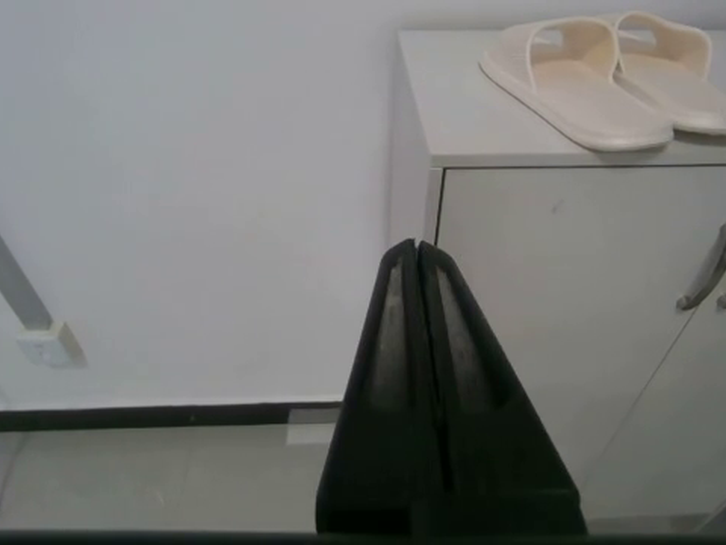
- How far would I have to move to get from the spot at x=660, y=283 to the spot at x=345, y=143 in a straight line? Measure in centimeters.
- 33.4 centimeters.
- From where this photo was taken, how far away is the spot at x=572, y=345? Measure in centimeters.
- 40.0 centimeters.
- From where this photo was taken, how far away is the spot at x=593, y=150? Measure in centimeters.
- 28.4 centimeters.
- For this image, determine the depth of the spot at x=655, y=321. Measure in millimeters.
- 385 millimeters.
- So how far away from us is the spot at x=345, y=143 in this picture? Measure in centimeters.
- 53.6 centimeters.
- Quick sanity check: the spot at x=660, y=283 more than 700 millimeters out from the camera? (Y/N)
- N.
